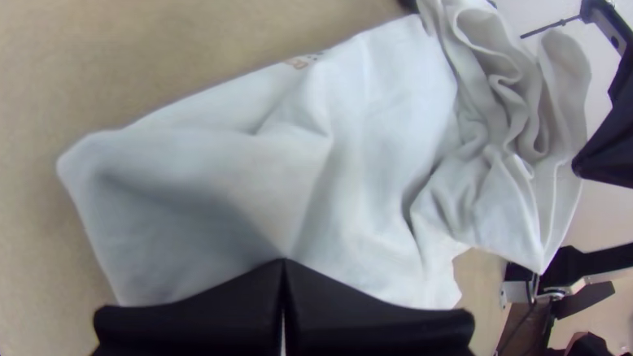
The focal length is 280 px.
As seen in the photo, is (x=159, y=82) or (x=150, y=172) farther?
(x=159, y=82)

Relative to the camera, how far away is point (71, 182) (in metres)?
0.084

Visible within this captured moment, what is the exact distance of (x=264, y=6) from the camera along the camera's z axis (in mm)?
165

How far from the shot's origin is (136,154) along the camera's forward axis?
0.086 meters

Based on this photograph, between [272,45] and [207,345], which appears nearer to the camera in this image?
[207,345]

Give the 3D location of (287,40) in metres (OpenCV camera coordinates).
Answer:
(-0.017, -0.093, 0.172)

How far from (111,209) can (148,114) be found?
0.169ft

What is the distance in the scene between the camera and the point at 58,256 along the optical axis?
0.077m

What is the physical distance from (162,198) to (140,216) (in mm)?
12

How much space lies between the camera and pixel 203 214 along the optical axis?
0.308ft

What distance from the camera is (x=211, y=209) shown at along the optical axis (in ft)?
0.308

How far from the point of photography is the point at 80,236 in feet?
0.281

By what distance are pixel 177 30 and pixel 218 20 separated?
0.089 feet

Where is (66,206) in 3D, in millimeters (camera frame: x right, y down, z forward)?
(-106, 11, 84)

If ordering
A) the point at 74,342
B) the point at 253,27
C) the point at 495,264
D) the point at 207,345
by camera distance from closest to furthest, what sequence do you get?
the point at 207,345, the point at 74,342, the point at 253,27, the point at 495,264

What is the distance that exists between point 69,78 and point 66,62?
0.036ft

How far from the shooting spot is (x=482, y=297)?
29.9 cm

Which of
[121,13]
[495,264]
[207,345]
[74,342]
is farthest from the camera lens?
[495,264]

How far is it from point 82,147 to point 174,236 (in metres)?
0.055

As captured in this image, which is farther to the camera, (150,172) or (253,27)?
(253,27)

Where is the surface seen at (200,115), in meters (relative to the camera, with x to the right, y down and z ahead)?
(-0.053, -0.030, 0.119)

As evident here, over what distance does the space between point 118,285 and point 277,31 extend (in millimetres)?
173

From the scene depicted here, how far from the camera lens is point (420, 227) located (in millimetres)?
159
